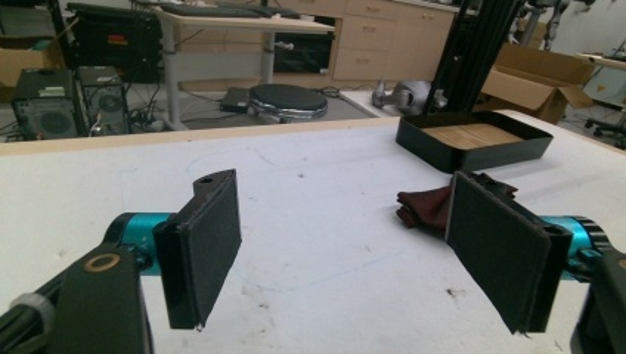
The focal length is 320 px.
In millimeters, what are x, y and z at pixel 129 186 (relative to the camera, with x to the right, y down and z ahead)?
(-143, 7, 247)

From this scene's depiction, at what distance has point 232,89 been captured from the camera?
245.7 centimetres

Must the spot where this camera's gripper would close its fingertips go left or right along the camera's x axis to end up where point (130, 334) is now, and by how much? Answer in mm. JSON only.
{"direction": "left", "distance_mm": 36}

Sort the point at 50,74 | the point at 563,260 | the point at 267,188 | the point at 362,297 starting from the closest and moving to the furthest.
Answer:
the point at 563,260 < the point at 362,297 < the point at 267,188 < the point at 50,74

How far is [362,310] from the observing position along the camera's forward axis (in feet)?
0.585

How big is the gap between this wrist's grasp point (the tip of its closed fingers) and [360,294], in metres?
0.099

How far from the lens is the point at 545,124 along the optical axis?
23.40 inches

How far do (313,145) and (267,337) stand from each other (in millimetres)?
233

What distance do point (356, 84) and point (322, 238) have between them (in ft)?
9.931

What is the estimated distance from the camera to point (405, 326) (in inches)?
6.81

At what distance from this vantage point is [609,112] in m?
3.449

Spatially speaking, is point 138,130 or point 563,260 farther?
point 138,130

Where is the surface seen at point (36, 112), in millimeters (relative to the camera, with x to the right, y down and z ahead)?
(-944, -219, 1083)

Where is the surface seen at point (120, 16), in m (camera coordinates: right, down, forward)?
(-1.306, -1.085, 2.151)

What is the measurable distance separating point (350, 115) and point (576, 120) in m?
2.520

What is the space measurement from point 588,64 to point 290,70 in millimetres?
1995

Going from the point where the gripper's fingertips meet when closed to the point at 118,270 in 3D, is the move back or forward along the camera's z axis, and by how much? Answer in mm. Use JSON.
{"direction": "back", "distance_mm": 55}

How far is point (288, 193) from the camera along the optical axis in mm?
268

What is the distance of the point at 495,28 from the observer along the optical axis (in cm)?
129.1

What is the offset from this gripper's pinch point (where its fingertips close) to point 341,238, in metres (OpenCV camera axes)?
(0.011, 0.036, 0.116)

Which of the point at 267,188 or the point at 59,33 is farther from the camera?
the point at 59,33

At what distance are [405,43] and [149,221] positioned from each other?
3.421 meters

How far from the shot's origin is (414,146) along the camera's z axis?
0.372 meters

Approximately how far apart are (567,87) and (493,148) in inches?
72.47

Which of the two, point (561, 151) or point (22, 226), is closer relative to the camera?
point (22, 226)

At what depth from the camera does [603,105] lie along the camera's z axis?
3.563 m

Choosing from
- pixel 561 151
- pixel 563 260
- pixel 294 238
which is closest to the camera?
pixel 563 260
